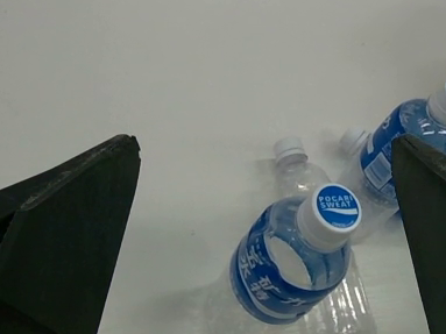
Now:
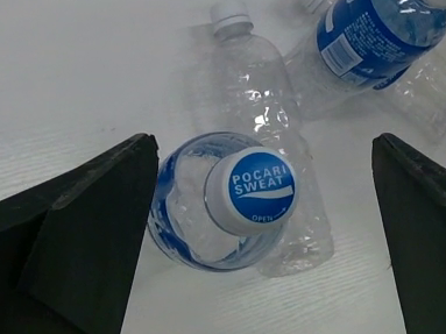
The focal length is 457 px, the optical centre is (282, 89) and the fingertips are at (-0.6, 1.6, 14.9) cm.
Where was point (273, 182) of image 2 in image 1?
[344, 204]
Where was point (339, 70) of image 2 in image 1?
[379, 183]
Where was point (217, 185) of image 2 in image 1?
[308, 203]
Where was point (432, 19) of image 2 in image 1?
out of view
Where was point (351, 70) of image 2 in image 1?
[388, 182]
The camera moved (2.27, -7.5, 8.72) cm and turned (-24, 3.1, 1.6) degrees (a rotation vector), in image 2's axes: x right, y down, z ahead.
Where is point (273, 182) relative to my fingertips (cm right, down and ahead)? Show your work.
In image 1: (344, 204)
Lens distortion: small
Without the rotation = (344, 204) rotated by (24, -3.1, -1.6) degrees = (318, 8)
Parallax in y = 8 − 182 = -174 px
Pixels from centre = 8 − 89 = -81 px
Depth = (focal length × move down − pixels from centre × move ahead) ÷ parallax = (457 × (-7.5) − (-81) × 8.72) ÷ (-174) = (-3427.5 − (-706.32)) ÷ (-174) = -2721.18 ÷ (-174) = 15.6 cm
Right of the camera = (x − centre x) × depth ÷ focal length = (273 − 282) × 15.6 ÷ 457 = -0.3 cm
Down from the camera = (y − centre y) × depth ÷ focal length = (182 − 89) × 15.6 ÷ 457 = 3.2 cm
From the fingertips = (right, down, depth) − fingertips = (-0.3, 3.2, 15.6) − (-0.6, 1.6, 14.9) = (0.3, 1.6, 0.7) cm
Would the fingertips close on that exact spot? maybe
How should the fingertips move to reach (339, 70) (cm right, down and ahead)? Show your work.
In image 1: (379, 183)
Lens distortion: small
Without the rotation = (379, 183) rotated by (24, -3.1, -1.6) degrees = (353, -14)
Parallax in y = -14 − 70 = -84 px
Pixels from centre = -14 − 89 = -103 px
Depth = (focal length × move down − pixels from centre × move ahead) ÷ parallax = (457 × (-7.5) − (-103) × 8.72) ÷ (-84) = (-3427.5 − (-898.16)) ÷ (-84) = -2529.34 ÷ (-84) = 30.1 cm
Right of the camera = (x − centre x) × depth ÷ focal length = (339 − 282) × 30.1 ÷ 457 = 3.8 cm
Down from the camera = (y − centre y) × depth ÷ focal length = (70 − 89) × 30.1 ÷ 457 = -1.3 cm
From the fingertips = (right, down, depth) − fingertips = (3.8, -1.3, 30.1) − (-0.6, 1.6, 14.9) = (4.4, -2.9, 15.2) cm
Would the fingertips close on that exact spot? no
